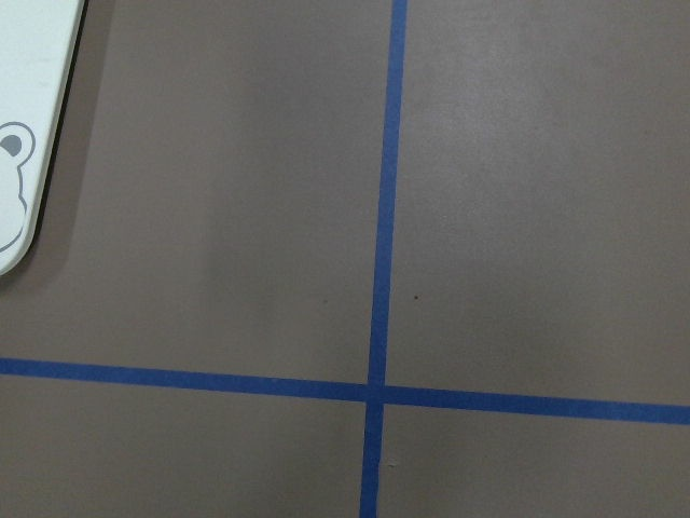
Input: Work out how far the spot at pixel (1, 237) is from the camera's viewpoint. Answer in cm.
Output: 33.0cm.
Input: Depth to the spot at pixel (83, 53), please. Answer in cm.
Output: 35.6cm.
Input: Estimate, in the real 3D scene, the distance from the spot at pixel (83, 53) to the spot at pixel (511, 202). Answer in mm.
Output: 315mm.
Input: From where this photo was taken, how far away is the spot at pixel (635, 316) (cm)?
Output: 28.7cm.
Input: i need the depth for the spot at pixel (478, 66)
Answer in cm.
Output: 32.7cm.
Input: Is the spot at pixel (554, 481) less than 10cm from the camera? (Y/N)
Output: N.
